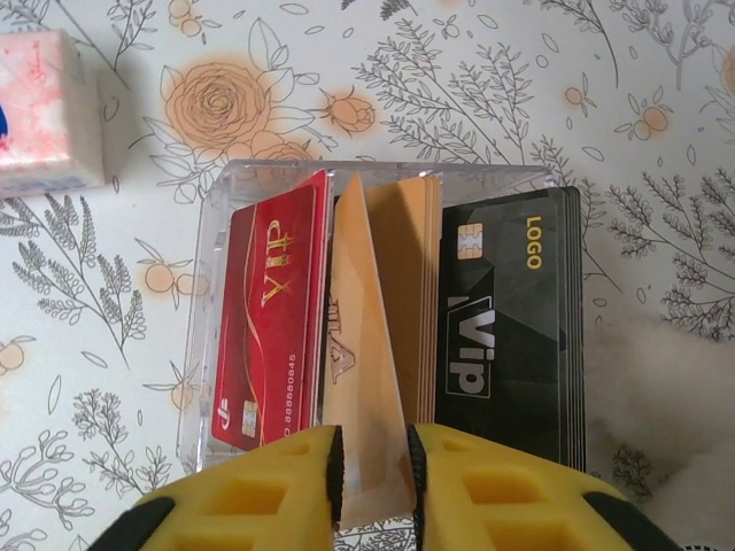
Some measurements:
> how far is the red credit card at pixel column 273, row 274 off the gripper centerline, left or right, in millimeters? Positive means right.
-33
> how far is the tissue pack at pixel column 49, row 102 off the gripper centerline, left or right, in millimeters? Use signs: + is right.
-112
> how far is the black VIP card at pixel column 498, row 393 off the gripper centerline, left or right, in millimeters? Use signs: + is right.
36
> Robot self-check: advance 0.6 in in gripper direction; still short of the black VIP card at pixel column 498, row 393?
yep
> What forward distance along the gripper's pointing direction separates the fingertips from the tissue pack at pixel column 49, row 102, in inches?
3.8
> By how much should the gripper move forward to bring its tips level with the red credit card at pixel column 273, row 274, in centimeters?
6.5
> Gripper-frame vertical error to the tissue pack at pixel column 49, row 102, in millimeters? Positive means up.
61
